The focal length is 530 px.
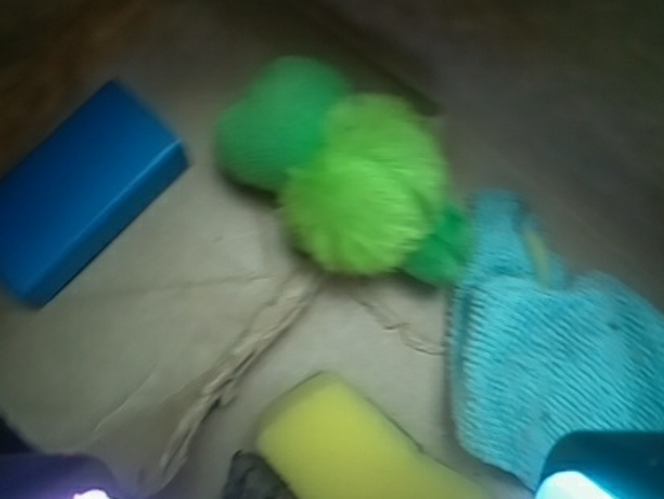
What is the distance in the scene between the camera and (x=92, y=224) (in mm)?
149

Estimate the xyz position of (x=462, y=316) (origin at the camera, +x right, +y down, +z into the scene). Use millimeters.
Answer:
(39, 20, 159)

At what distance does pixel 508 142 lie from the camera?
18.1cm

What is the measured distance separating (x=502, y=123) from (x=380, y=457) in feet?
0.376

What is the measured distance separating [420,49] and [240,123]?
0.070m

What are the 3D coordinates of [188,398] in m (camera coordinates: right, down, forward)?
(-0.041, 0.043, 0.150)

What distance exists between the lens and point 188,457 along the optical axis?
150 mm

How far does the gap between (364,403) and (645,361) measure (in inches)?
3.34

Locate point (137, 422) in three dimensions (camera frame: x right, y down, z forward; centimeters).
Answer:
(-5.6, 4.9, 14.6)

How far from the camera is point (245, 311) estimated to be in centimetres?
16.0

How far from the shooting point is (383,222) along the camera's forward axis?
0.135 metres

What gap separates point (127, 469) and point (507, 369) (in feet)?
0.361

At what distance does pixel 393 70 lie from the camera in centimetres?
18.2

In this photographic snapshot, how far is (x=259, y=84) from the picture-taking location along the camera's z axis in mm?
145

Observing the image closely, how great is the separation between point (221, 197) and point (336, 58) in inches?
2.38

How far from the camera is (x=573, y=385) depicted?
154 mm

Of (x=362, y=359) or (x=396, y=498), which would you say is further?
(x=362, y=359)

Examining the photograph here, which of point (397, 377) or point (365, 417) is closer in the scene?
point (365, 417)

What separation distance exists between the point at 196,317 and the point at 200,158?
0.167 feet

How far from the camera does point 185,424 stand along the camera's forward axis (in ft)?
0.440

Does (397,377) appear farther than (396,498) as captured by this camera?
Yes
